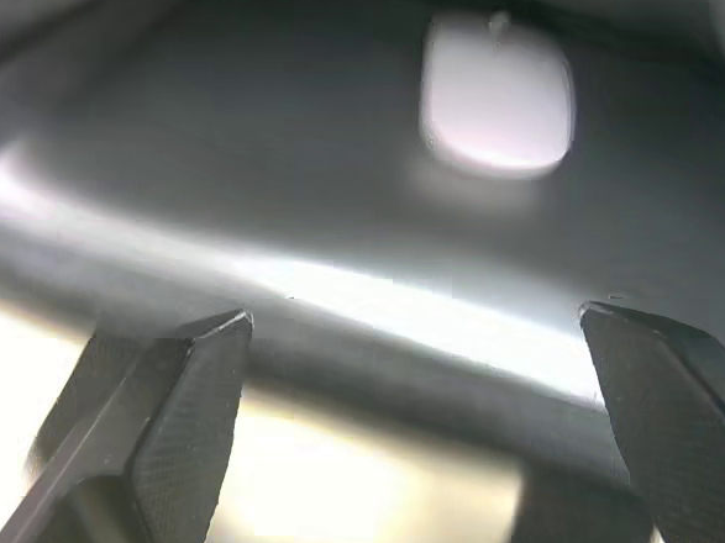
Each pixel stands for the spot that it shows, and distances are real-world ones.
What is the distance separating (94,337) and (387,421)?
0.301 ft

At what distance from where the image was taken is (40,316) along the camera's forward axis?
0.151 metres

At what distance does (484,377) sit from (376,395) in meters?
0.033

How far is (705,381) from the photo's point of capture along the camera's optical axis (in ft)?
0.208

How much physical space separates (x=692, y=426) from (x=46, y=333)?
164 mm

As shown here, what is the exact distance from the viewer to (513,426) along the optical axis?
0.138 m

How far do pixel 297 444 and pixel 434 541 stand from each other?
43 mm

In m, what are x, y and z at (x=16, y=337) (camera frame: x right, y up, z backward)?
(-0.104, -0.020, -0.146)

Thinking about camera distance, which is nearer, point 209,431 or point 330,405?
point 209,431

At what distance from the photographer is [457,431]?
0.447 ft

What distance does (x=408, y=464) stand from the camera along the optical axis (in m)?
0.132

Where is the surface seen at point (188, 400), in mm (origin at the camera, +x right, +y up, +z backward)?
(-25, -19, -70)

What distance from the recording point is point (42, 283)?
0.159 meters

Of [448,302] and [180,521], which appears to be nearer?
[180,521]

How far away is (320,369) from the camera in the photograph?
144 mm

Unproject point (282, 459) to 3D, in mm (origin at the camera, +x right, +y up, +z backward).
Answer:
(-22, -51, -131)

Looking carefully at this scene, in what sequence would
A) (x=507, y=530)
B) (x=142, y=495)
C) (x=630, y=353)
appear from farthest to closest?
(x=507, y=530) → (x=630, y=353) → (x=142, y=495)

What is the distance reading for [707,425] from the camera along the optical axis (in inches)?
2.42

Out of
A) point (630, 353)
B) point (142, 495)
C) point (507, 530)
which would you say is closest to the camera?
point (142, 495)

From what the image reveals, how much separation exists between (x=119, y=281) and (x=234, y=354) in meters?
0.090

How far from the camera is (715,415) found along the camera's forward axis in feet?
0.198

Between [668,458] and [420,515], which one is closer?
[668,458]
